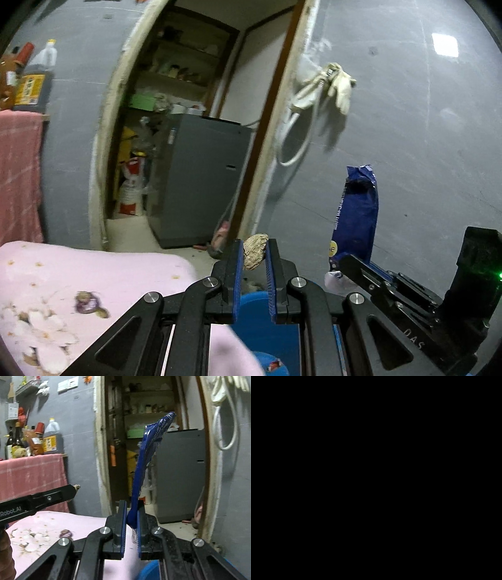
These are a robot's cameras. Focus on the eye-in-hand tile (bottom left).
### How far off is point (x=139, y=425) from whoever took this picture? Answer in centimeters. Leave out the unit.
191.9

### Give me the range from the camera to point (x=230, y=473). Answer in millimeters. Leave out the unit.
642

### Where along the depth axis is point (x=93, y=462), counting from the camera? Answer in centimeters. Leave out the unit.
80.2

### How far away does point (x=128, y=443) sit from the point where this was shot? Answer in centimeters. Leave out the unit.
181.6

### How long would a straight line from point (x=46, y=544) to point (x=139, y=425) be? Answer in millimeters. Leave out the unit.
1952

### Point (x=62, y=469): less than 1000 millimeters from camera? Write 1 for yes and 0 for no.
1

